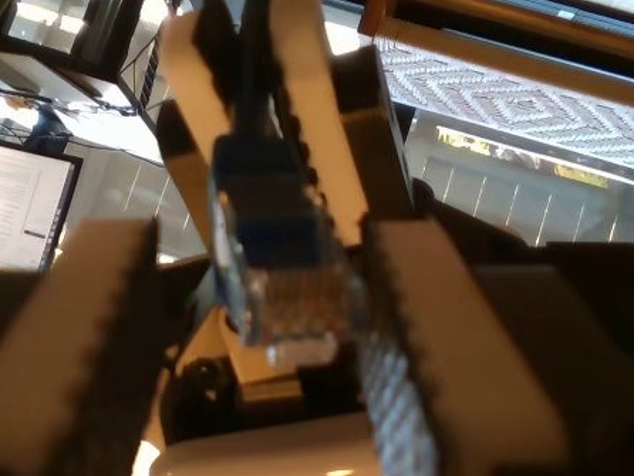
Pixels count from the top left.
(1) Between the surface at (573,9) and the surface at (12,264), what's closest to the camera? Tell me briefly.
Solution: It's the surface at (12,264).
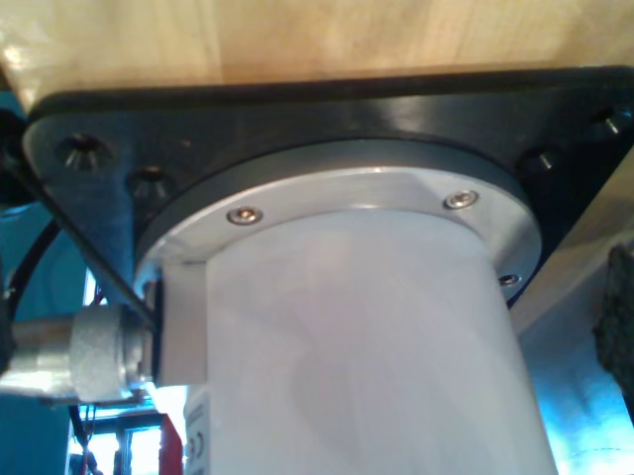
(2) Between the surface at (512,164) and the surface at (268,122), what's closest to the camera? Tell me briefly.
Solution: It's the surface at (268,122).
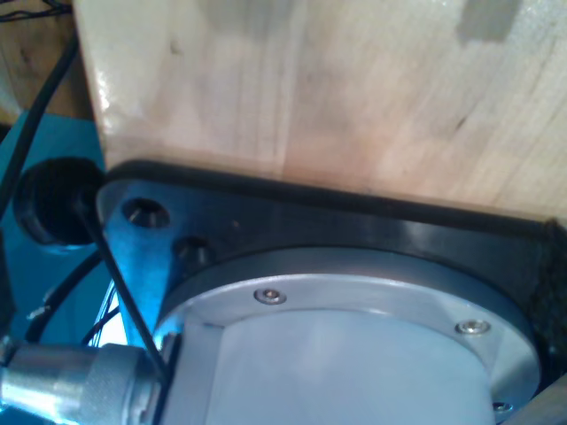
(3) Between the surface at (159,314) and the surface at (103,194), what's closest to the camera? Tell me briefly.
Solution: It's the surface at (103,194).
